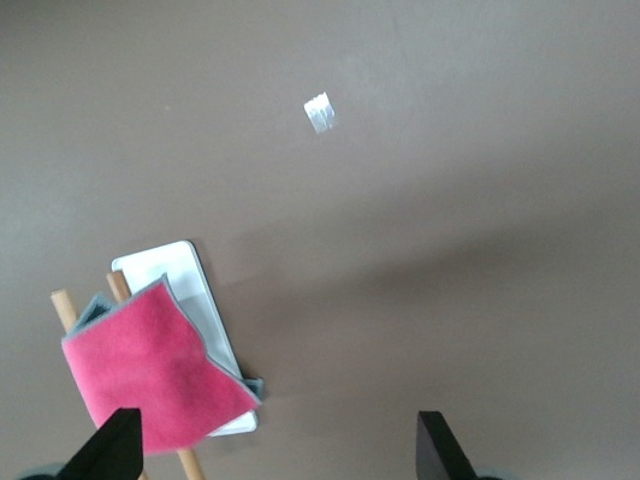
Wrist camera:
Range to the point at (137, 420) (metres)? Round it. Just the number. 0.15
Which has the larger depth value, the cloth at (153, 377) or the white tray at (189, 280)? white tray
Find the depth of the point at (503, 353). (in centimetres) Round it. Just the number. 47
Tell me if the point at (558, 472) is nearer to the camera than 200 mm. no
